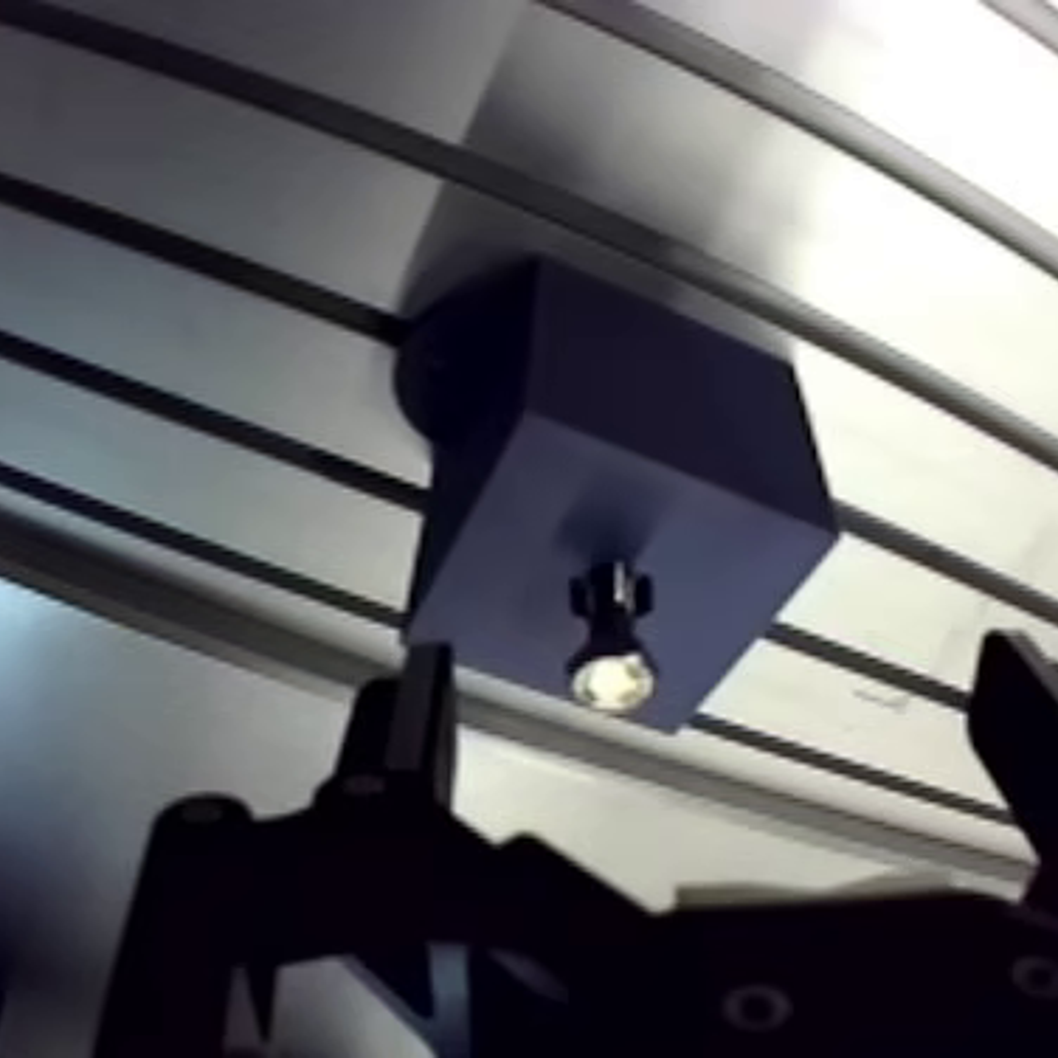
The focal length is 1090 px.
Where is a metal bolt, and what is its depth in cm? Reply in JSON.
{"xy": [755, 1008], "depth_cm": 8.0}
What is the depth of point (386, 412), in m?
0.294
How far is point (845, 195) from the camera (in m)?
0.245
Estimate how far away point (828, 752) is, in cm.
39.3
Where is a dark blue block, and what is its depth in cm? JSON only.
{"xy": [612, 420], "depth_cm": 22.0}
